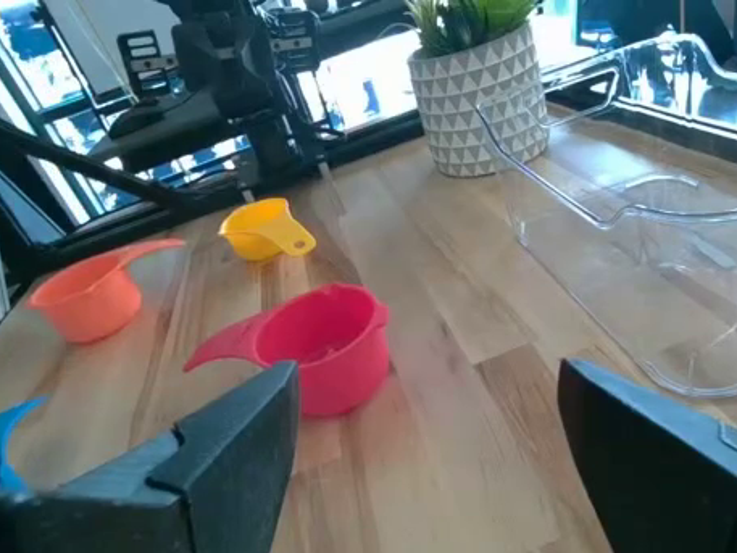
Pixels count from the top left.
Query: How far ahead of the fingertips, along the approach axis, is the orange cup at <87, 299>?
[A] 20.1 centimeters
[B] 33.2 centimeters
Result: B
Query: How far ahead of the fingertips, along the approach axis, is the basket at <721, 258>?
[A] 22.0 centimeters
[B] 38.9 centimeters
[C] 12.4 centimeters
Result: A
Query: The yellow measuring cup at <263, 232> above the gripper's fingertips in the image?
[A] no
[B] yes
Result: B
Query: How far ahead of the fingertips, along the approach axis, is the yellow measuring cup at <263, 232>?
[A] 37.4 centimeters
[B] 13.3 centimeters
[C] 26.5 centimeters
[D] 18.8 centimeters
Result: A
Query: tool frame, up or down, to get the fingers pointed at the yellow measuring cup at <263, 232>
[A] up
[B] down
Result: B
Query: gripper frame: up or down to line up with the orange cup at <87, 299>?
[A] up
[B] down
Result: B
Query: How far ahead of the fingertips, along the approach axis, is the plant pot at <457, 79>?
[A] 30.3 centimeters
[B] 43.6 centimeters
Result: B
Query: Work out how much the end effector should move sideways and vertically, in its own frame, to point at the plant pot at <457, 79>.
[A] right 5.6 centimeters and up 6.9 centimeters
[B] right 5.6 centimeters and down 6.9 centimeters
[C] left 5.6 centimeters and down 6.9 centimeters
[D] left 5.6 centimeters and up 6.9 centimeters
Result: A
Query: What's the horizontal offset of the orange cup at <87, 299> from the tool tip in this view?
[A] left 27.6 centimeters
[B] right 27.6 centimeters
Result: A
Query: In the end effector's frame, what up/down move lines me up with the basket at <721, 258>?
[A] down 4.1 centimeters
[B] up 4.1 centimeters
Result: A
